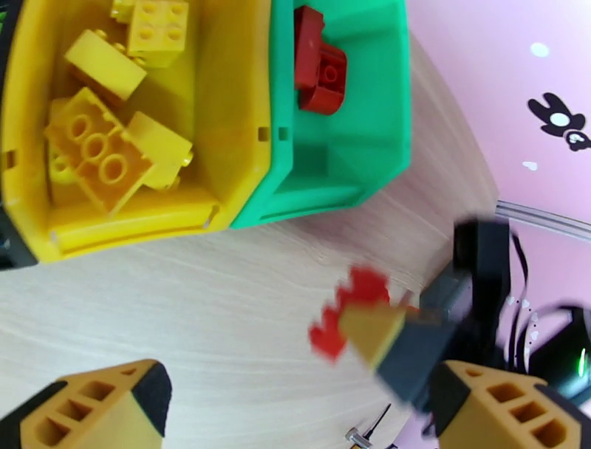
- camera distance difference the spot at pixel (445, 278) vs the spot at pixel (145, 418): 0.397 m
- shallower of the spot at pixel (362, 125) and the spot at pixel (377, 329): The spot at pixel (377, 329)
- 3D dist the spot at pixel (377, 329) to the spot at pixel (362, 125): 0.153 m
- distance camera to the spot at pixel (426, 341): 0.154 m
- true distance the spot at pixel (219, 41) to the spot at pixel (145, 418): 0.178 m
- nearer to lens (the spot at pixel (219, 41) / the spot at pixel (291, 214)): The spot at pixel (219, 41)
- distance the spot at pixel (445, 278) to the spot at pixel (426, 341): 0.355 m
